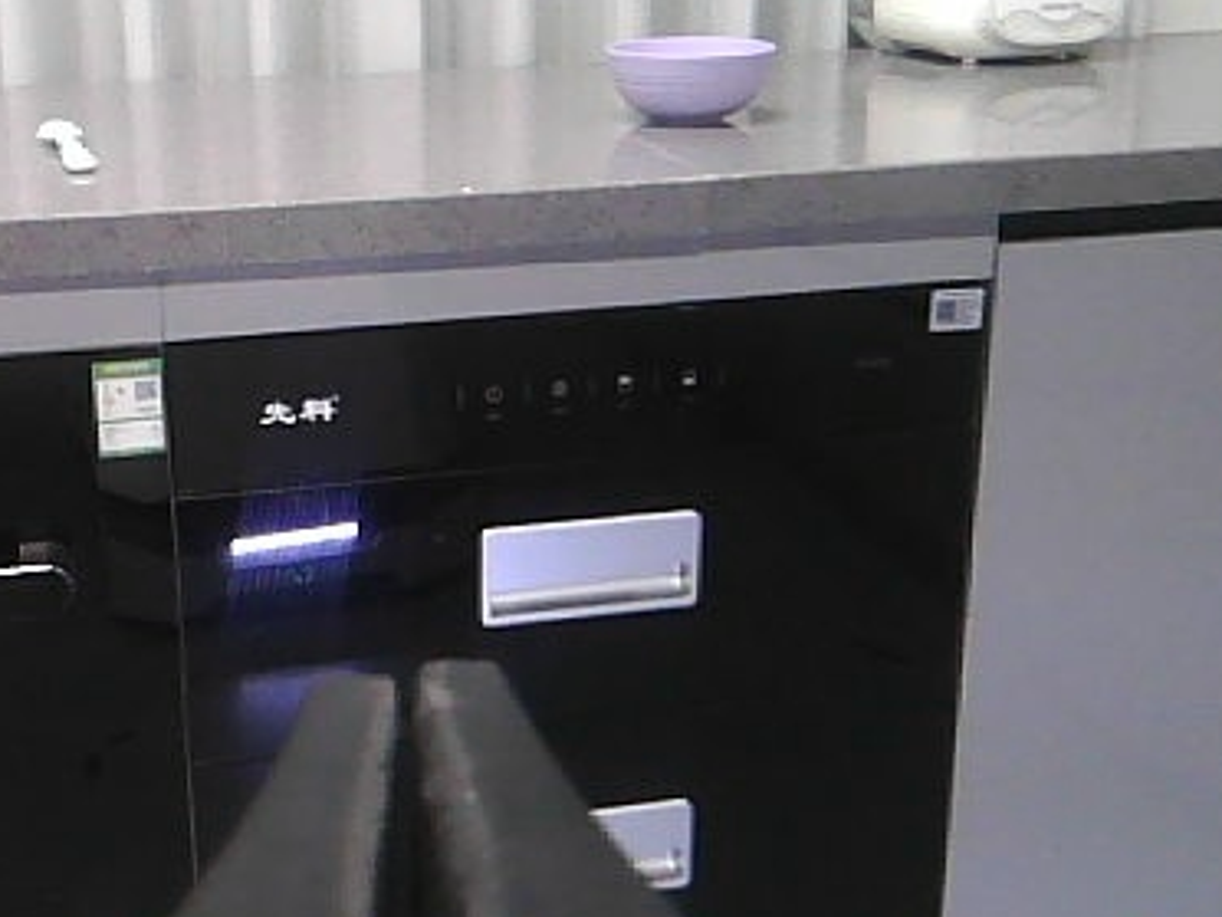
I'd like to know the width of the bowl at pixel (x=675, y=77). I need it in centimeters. about 6.7 centimeters
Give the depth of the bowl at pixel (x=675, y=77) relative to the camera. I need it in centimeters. about 128.4 centimeters
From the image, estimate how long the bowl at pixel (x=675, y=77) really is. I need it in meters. about 0.117 meters
